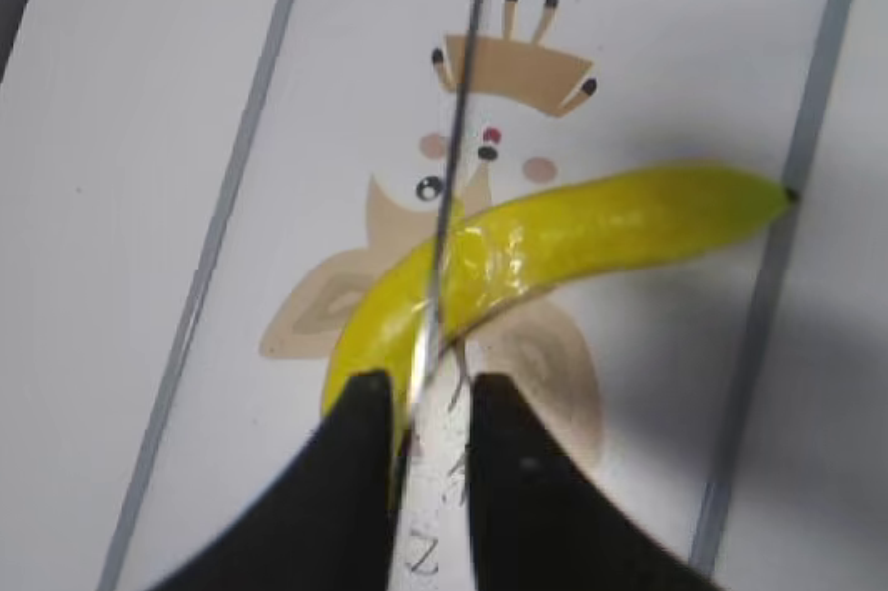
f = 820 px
The fingertips will meet the blade seen at <470, 62> after a gripper-frame move of 2 cm right, 2 cm up and 23 cm forward.
Projected onto the approach axis, the distance from the fingertips to the banana seen at <595, 227> comes to 15 cm.
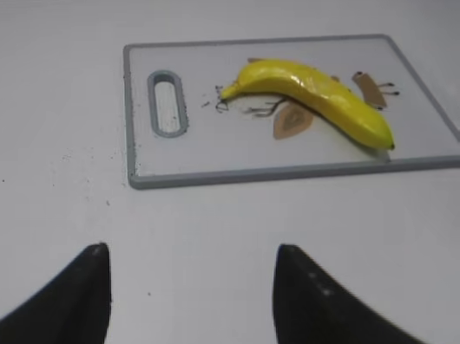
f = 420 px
Projected onto the approach axis, the distance from the fingertips to the board seen at <252, 173> comes to 30 cm.
